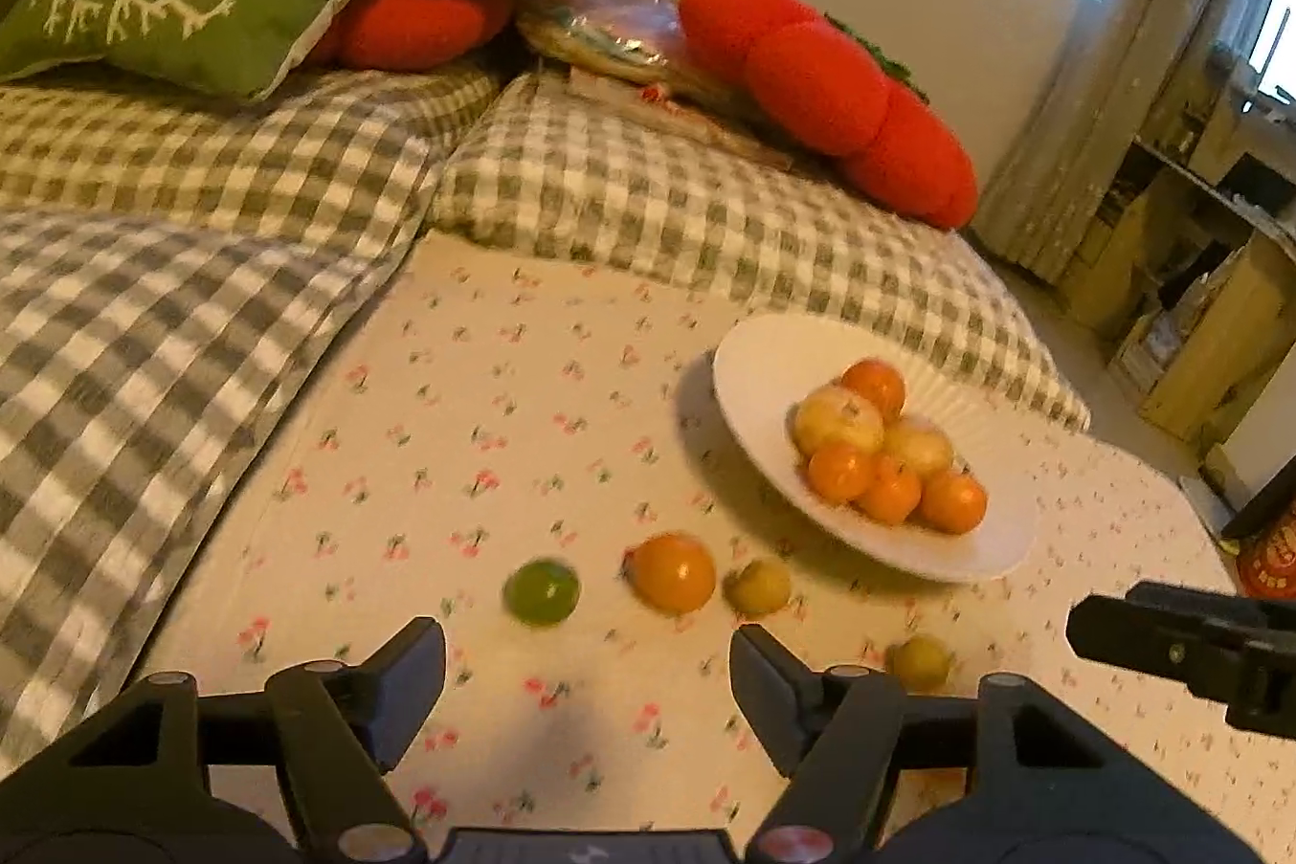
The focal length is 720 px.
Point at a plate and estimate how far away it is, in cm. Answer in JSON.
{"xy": [776, 359], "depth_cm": 41.0}
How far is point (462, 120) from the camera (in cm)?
57.9
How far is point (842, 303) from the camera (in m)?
0.505
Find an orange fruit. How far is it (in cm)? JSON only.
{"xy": [877, 381], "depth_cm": 38.7}
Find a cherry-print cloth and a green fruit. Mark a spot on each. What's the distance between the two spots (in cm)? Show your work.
Cherry-print cloth: pixel (510, 410), depth ≈ 36.5 cm
Green fruit: pixel (542, 592), depth ≈ 26.9 cm
Offset in the image plane ≈ 8.0 cm
Depth offset = 36.5 - 26.9 = 9.6 cm
Total distance = sqrt(offset in the image plane^2 + depth offset^2) = sqrt(8.0^2 + 9.6^2) = 12.5 cm
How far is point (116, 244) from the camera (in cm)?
28.2
